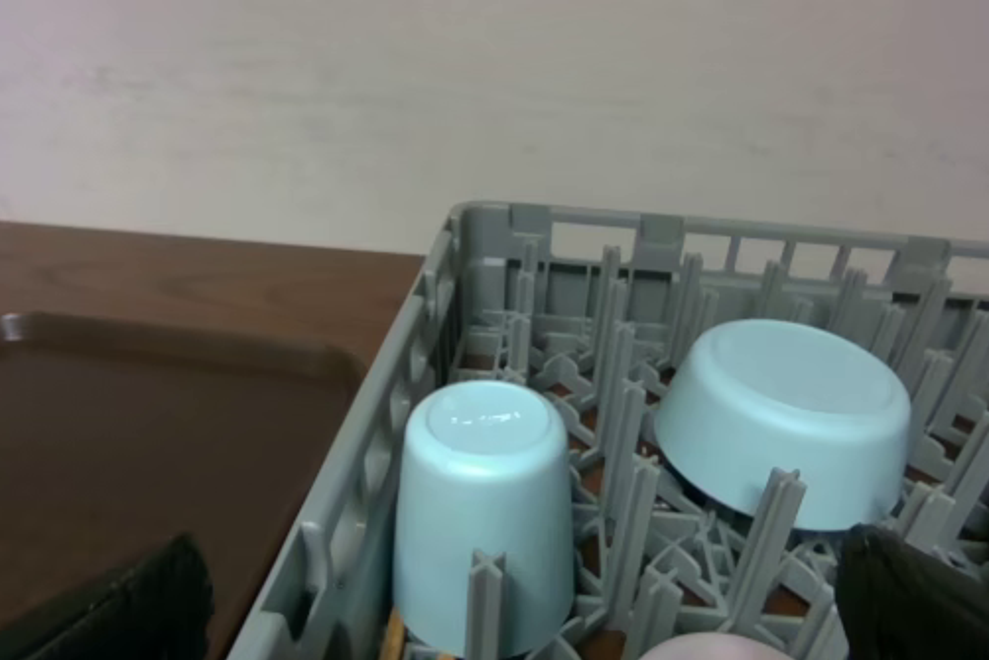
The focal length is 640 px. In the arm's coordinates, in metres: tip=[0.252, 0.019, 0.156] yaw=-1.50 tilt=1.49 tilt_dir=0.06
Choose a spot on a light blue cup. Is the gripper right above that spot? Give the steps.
Light blue cup: pixel (485, 483)
Where the gripper would land: below the picture
Error right in the picture: about -0.005 m
Error up in the picture: about 0.095 m
Picture right, in the arm's axes = (cos(yaw), sin(yaw)) = (cos(-1.50), sin(-1.50)) = (0.071, -0.997)
Picture up, in the arm's axes = (-sin(yaw), cos(yaw)) = (0.997, 0.071)
Move = error right * picture right + error up * picture up = -0.005 * (0.071, -0.997) + 0.095 * (0.997, 0.071) = (0.094, 0.012) m
Target = tip + move = (0.252, 0.019) + (0.094, 0.012) = (0.346, 0.031) m
Length of the move = sqrt(0.094^2 + 0.012^2) = 0.095 m
Lined up (within 0.02 m)? 0.095 >= 0.02, so no
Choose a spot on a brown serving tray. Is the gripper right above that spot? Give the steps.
Brown serving tray: pixel (91, 436)
Where the gripper would land: below the picture
Error right in the picture: about -0.235 m
Error up in the picture: about 0.228 m
Picture right, in the arm's axes = (cos(yaw), sin(yaw)) = (cos(-1.50), sin(-1.50)) = (0.071, -0.997)
Picture up, in the arm's axes = (-sin(yaw), cos(yaw)) = (0.997, 0.071)
Move = error right * picture right + error up * picture up = -0.235 * (0.071, -0.997) + 0.228 * (0.997, 0.071) = (0.211, 0.250) m
Target = tip + move = (0.252, 0.019) + (0.211, 0.250) = (0.463, 0.269) m
Length of the move = sqrt(0.211^2 + 0.250^2) = 0.327 m
Lined up (within 0.02 m)? 0.327 >= 0.02, so no
